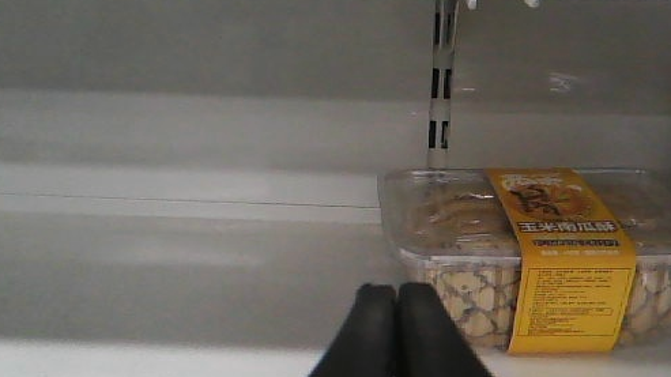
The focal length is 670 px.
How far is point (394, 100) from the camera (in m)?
0.617
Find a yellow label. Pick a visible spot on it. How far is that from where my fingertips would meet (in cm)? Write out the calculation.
Where the fingertips would meet: pixel (399, 333), depth ≈ 12.0 cm
Yellow label: pixel (576, 248), depth ≈ 43.9 cm
Ahead = object depth - fingertip depth = 43.9 - 12.0 = 31.9 cm
Right of the fingertips ≈ 11.6 cm
Down from the fingertips ≈ 2.4 cm
Distance = sqrt(ahead^2 + right^2 + down^2) = sqrt(31.9^2 + 11.6^2 + 2.4^2) = 34.0 cm
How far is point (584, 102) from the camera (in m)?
0.612
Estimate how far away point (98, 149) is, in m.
0.645
